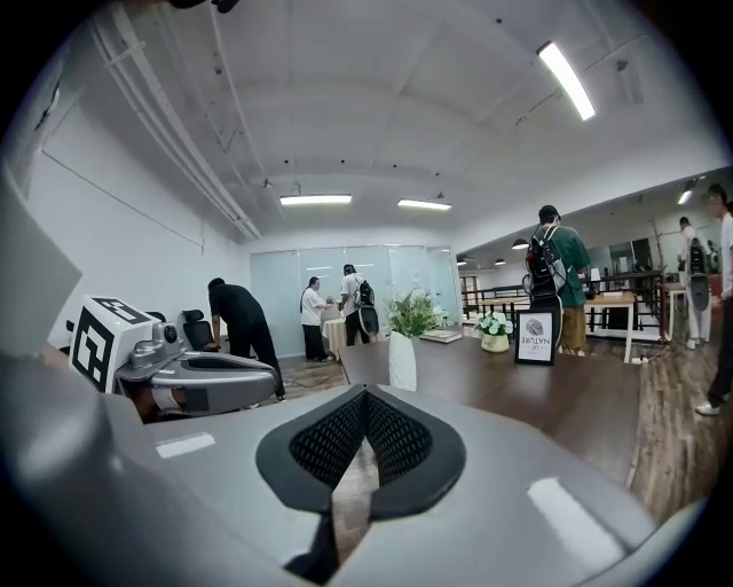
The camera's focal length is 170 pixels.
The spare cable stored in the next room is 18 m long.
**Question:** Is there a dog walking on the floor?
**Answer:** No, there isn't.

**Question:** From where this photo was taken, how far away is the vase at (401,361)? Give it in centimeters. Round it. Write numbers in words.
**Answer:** forty-one centimetres

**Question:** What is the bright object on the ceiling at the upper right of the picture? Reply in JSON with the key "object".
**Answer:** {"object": "ceiling light"}

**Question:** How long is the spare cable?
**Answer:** The spare cable is 18 m long.

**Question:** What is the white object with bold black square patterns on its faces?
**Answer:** It is a cube printed with black-and-white markers.

